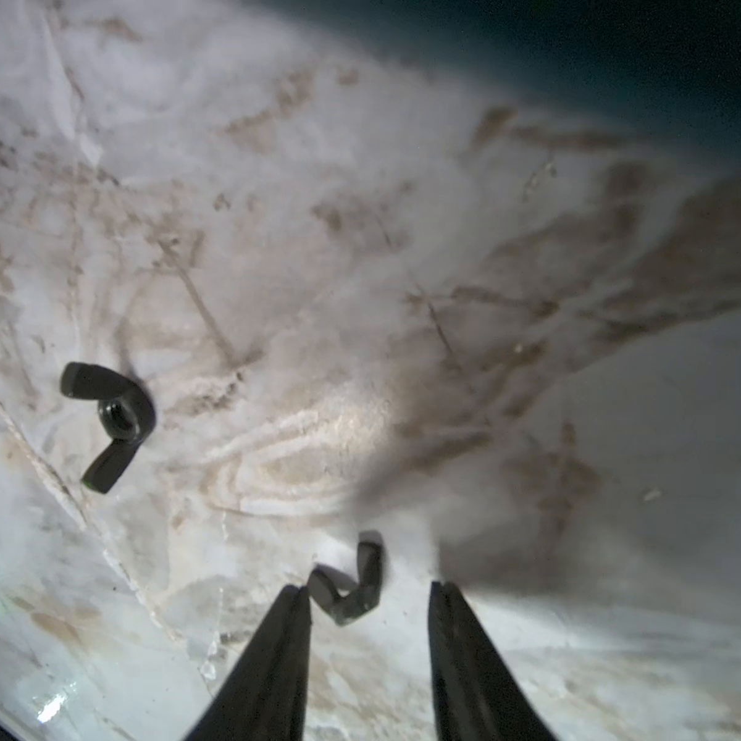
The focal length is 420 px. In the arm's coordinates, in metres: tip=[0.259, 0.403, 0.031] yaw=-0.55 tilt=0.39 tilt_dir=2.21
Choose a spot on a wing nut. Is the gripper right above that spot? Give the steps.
Wing nut: pixel (351, 593)
Going straight down, the gripper lands at: (384, 579)
Error right in the image ≈ -0.008 m
Error up in the image ≈ -0.006 m
Image right, in the arm's axes = (cos(yaw), sin(yaw)) = (cos(-0.55), sin(-0.55)) = (0.853, -0.523)
Image up, in the arm's axes = (-sin(yaw), cos(yaw)) = (0.523, 0.853)
Move = error right × image right + error up × image up = -0.008 × (0.853, -0.523) + (-0.006) × (0.523, 0.853) = (-0.010, -0.001) m
New position = tip + move = (0.259, 0.403) + (-0.010, -0.001) = (0.249, 0.402) m
Length of the move = √((-0.010)² + (-0.001)²) = 0.010 m
Lined up (within 0.02 m)? 0.010 < 0.02, so yes
